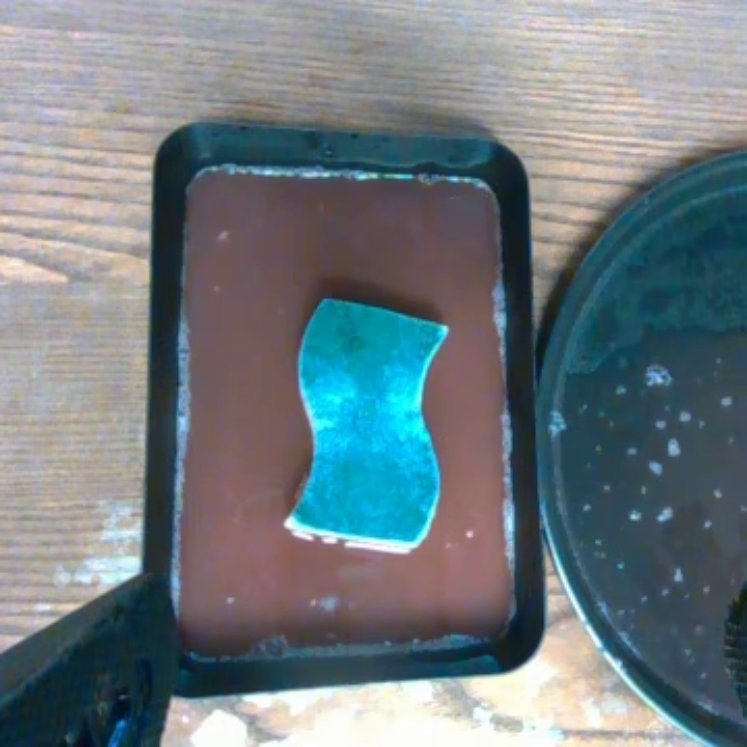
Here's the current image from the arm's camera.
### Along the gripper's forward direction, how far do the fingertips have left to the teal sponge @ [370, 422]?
about 22.2 centimeters

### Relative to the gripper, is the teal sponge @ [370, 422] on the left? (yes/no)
yes

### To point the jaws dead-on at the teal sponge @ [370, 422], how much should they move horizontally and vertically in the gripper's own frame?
left: 4.2 centimeters, down: 9.8 centimeters

